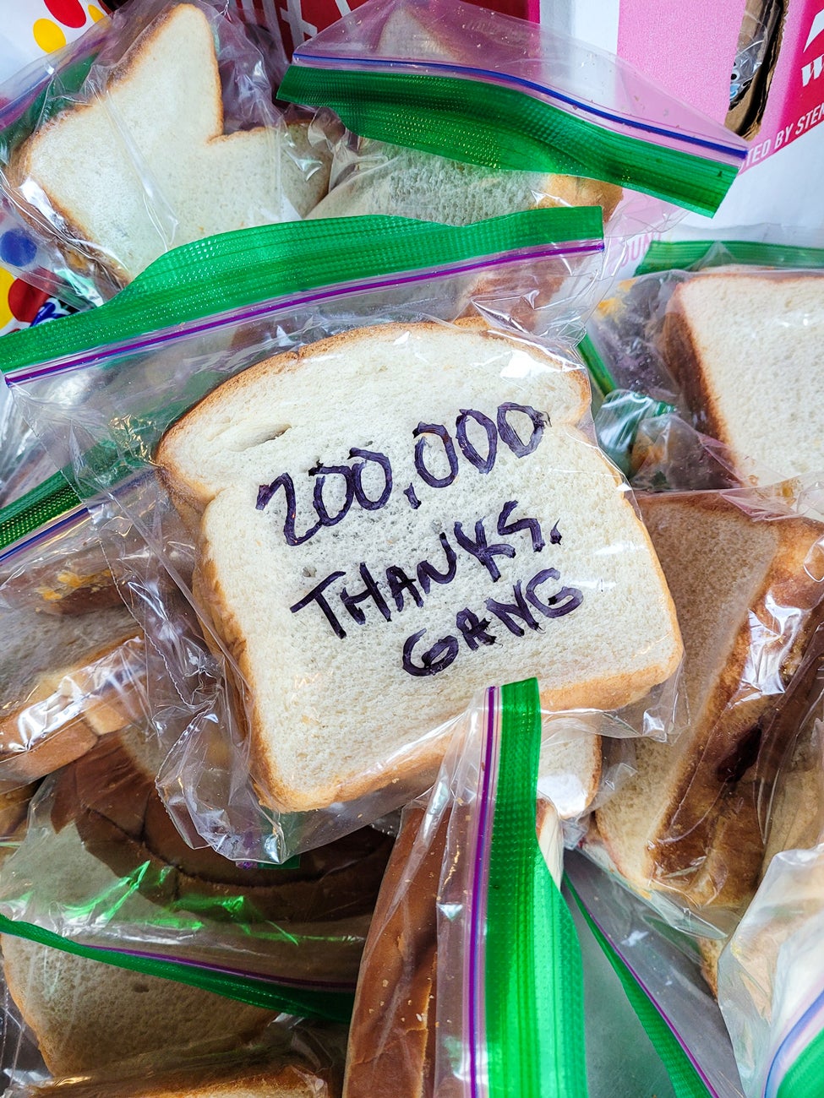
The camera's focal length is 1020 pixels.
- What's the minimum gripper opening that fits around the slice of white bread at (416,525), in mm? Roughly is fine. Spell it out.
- one hundred twenty-six millimetres
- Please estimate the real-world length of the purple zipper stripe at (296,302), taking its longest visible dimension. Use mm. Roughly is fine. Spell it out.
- one hundred sixty-eight millimetres
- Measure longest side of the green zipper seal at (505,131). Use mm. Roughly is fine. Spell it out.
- one hundred thirty-five millimetres
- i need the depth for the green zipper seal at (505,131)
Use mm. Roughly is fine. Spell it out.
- two hundred ninety-eight millimetres
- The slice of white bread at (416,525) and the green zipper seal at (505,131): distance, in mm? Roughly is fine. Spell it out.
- one hundred twenty-one millimetres
